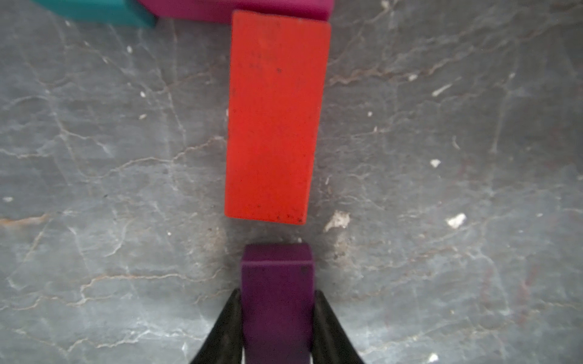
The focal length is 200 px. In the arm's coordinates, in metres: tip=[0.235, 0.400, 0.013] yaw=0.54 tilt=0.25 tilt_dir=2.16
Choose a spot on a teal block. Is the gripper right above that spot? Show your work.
Teal block: pixel (94, 12)
Spot straight below the gripper: (284, 298)
Error right in the picture ≈ -0.061 m
Error up in the picture ≈ 0.104 m
Picture right, in the arm's axes = (cos(yaw), sin(yaw)) = (cos(0.54), sin(0.54)) = (0.858, 0.514)
Picture up, in the arm's axes = (-sin(yaw), cos(yaw)) = (-0.514, 0.858)
Move = error right × picture right + error up × picture up = -0.061 × (0.858, 0.514) + 0.104 × (-0.514, 0.858) = (-0.106, 0.058) m
Target = tip + move = (0.235, 0.400) + (-0.106, 0.058) = (0.129, 0.458) m
Distance to move = √((-0.106)² + 0.058²) = 0.121 m
Lined up (within 0.02 m)? 0.121 ≥ 0.02, so no
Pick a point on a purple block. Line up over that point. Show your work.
Purple block: pixel (277, 298)
Spot straight below the gripper: (284, 298)
Error right in the picture ≈ -0.002 m
Error up in the picture ≈ 0.012 m
Picture right, in the arm's axes = (cos(yaw), sin(yaw)) = (cos(0.54), sin(0.54)) = (0.858, 0.514)
Picture up, in the arm's axes = (-sin(yaw), cos(yaw)) = (-0.514, 0.858)
Move = error right × picture right + error up × picture up = -0.002 × (0.858, 0.514) + 0.012 × (-0.514, 0.858) = (-0.008, 0.009) m
Target = tip + move = (0.235, 0.400) + (-0.008, 0.009) = (0.227, 0.409) m
Distance to move = √((-0.008)² + 0.009²) = 0.012 m
Lined up to begin with (within 0.02 m)? 0.012 < 0.02, so yes
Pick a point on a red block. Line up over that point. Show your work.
Red block: pixel (274, 116)
Spot straight below the gripper: (284, 298)
Error right in the picture ≈ -0.003 m
Error up in the picture ≈ 0.074 m
Picture right, in the arm's axes = (cos(yaw), sin(yaw)) = (cos(0.54), sin(0.54)) = (0.858, 0.514)
Picture up, in the arm's axes = (-sin(yaw), cos(yaw)) = (-0.514, 0.858)
Move = error right × picture right + error up × picture up = -0.003 × (0.858, 0.514) + 0.074 × (-0.514, 0.858) = (-0.041, 0.062) m
Target = tip + move = (0.235, 0.400) + (-0.041, 0.062) = (0.194, 0.462) m
Distance to move = √((-0.041)² + 0.062²) = 0.074 m
Lined up to begin with (within 0.02 m)? 0.074 ≥ 0.02, so no
